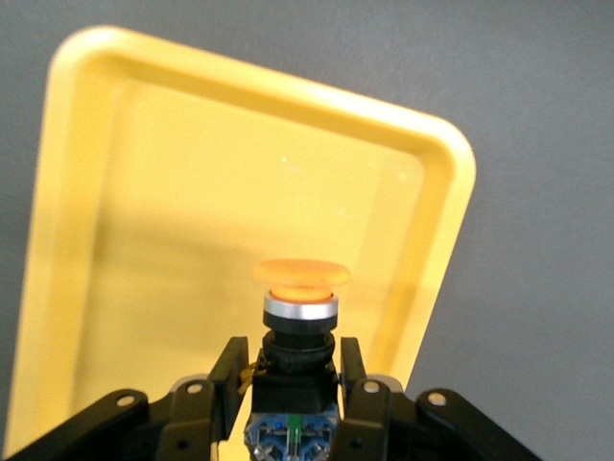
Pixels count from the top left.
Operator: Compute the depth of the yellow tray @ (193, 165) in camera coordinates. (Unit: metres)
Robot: It's 0.253m away.
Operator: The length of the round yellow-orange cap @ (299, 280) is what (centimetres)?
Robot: It comes to about 3.3cm.
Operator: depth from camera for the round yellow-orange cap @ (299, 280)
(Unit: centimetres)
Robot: That's 13.6cm.
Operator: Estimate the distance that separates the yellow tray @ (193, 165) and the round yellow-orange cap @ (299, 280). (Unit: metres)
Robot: Just about 0.153m.
